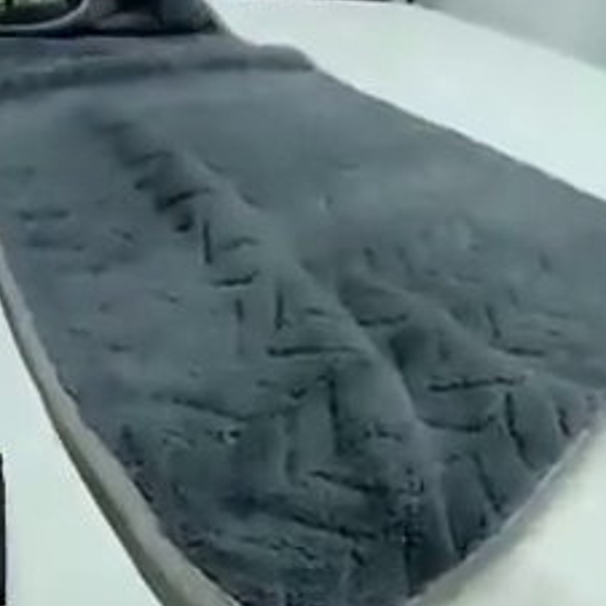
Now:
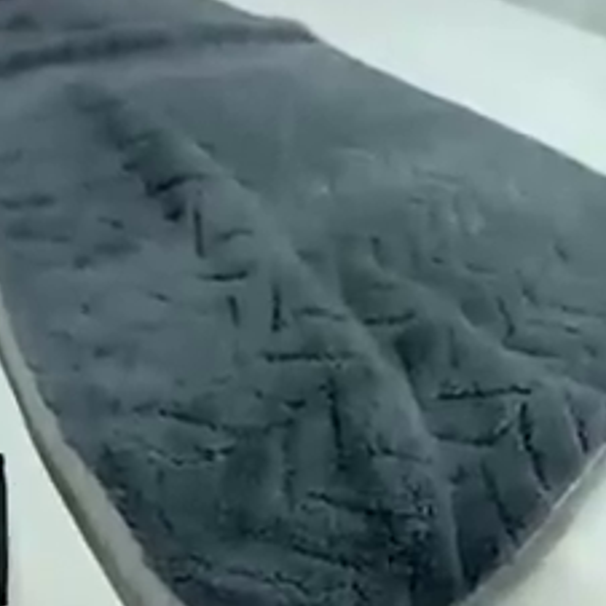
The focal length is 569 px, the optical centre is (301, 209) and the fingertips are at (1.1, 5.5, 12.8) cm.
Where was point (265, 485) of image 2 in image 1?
[270, 464]
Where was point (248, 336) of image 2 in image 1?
[252, 333]
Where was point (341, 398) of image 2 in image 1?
[340, 387]
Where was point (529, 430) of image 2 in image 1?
[513, 417]
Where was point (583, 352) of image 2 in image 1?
[565, 351]
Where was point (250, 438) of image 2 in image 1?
[256, 422]
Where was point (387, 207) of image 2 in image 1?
[382, 223]
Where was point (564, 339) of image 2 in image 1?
[547, 340]
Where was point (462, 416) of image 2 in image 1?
[451, 406]
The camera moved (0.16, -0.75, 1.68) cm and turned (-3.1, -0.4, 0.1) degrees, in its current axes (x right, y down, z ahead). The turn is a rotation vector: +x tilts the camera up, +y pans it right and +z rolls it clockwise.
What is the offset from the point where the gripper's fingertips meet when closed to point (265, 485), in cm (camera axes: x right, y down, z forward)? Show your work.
In image 1: (270, 464)
Lens distortion: too large to triangulate
Estimated depth ≈ 12.3 cm
Right of the camera ≈ -0.9 cm
Down from the camera ≈ 6.5 cm
Offset = (right, down, depth) − fingertips = (-0.9, 6.5, 12.3) − (1.1, 5.5, 12.8) = (-2.0, 1.0, -0.5) cm
Would closing now pinch that exact spot? yes
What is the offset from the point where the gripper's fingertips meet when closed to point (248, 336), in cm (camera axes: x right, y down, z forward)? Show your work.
In image 1: (252, 333)
Lens distortion: small
Without the rotation = (252, 333) rotated by (3.1, 0.4, -0.1) degrees = (257, 301)
Disparity in y = 301 − 336 = -35 px
Pixels from centre = 301 − 209 = 92 px
Depth = (focal length × move down − pixels from centre × move ahead) ÷ disparity = (569 × (-0.75) − 92 × 1.68) ÷ (-35) = (-426.75 − 154.56) ÷ (-35) = -581.31 ÷ (-35) = 16.6 cm
Right of the camera = (x − centre x) × depth ÷ focal length = (248 − 301) × 16.6 ÷ 569 = -1.5 cm
Down from the camera = (y − centre y) × depth ÷ focal length = (336 − 209) × 16.6 ÷ 569 = 3.7 cm
Offset = (right, down, depth) − fingertips = (-1.5, 3.7, 16.6) − (1.1, 5.5, 12.8) = (-2.6, -1.8, 3.8) cm
Would closing now pinch that exact spot? no
